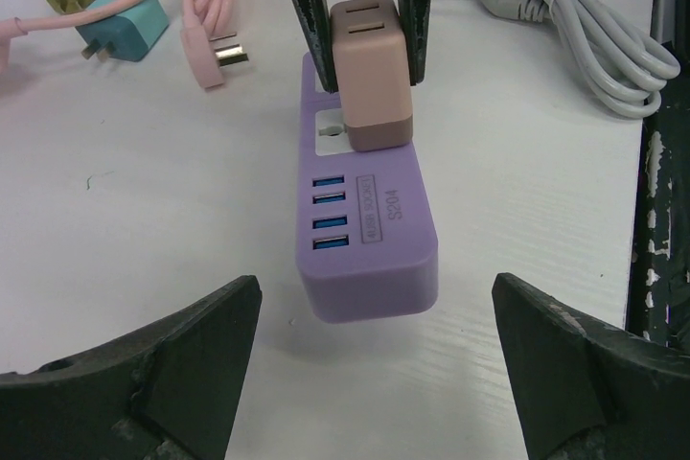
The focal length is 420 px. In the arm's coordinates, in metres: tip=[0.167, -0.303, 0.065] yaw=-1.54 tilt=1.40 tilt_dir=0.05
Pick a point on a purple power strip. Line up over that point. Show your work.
Purple power strip: pixel (365, 227)
Going straight down, the gripper lands at: (376, 283)
Offset right in the image ≈ -0.003 m
Offset up in the image ≈ 0.014 m
Image right, in the arm's axes = (cos(yaw), sin(yaw)) = (cos(-1.54), sin(-1.54)) = (0.031, -1.000)
Image up, in the arm's axes = (-sin(yaw), cos(yaw)) = (1.000, 0.031)
Move = offset right * image right + offset up * image up = -0.003 * (0.031, -1.000) + 0.014 * (1.000, 0.031) = (0.014, 0.003) m
Goal = tip + move = (0.167, -0.303) + (0.014, 0.003) = (0.181, -0.300) m
Length of the move = sqrt(0.014^2 + 0.003^2) = 0.014 m
Already lined up (within 0.02 m)? 0.014 < 0.02, so yes
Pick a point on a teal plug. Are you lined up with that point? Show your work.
Teal plug: pixel (120, 37)
Going straight down, the gripper lands at: (376, 283)
Offset right in the image ≈ -0.180 m
Offset up in the image ≈ 0.197 m
Image right, in the arm's axes = (cos(yaw), sin(yaw)) = (cos(-1.54), sin(-1.54)) = (0.031, -1.000)
Image up, in the arm's axes = (-sin(yaw), cos(yaw)) = (1.000, 0.031)
Move = offset right * image right + offset up * image up = -0.180 * (0.031, -1.000) + 0.197 * (1.000, 0.031) = (0.191, 0.186) m
Goal = tip + move = (0.167, -0.303) + (0.191, 0.186) = (0.358, -0.117) m
Length of the move = sqrt(0.191^2 + 0.186^2) = 0.267 m
Lined up (within 0.02 m)? 0.267 >= 0.02, so no
